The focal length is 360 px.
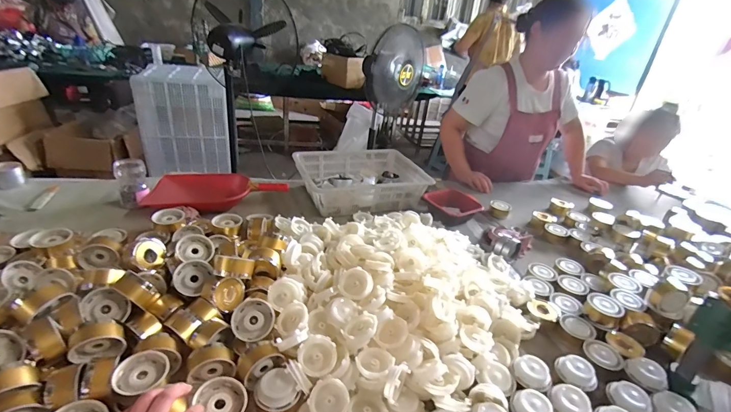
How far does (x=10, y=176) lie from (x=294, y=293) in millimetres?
993

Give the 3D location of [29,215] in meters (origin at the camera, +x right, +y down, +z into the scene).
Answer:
(-0.851, 0.025, 0.925)

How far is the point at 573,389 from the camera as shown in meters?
0.57

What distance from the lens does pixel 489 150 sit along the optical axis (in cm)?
134.3

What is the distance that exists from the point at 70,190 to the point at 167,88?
1.40 m

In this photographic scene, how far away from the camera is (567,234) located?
1025 millimetres

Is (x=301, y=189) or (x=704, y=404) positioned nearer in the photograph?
(x=704, y=404)

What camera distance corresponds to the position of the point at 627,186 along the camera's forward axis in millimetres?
1378

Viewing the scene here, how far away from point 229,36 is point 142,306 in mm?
1279

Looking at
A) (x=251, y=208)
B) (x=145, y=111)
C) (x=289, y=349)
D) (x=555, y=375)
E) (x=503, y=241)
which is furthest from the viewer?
(x=145, y=111)

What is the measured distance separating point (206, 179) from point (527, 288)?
89.3 centimetres

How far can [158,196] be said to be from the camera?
100.8cm

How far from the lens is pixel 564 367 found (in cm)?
62.0

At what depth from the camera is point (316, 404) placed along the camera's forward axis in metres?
0.52

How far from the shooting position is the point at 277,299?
62.5 cm

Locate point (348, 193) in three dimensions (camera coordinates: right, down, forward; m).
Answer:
(-0.048, -0.035, 1.043)

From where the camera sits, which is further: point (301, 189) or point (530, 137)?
point (530, 137)

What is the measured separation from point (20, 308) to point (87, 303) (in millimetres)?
75

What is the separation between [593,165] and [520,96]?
0.57m

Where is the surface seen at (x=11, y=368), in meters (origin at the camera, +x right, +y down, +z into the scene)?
(-0.451, 0.207, 0.464)

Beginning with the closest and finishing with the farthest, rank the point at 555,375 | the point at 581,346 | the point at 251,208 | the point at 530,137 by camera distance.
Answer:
1. the point at 555,375
2. the point at 581,346
3. the point at 251,208
4. the point at 530,137

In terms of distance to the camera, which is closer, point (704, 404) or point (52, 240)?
point (704, 404)

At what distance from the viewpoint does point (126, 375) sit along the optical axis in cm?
49.7
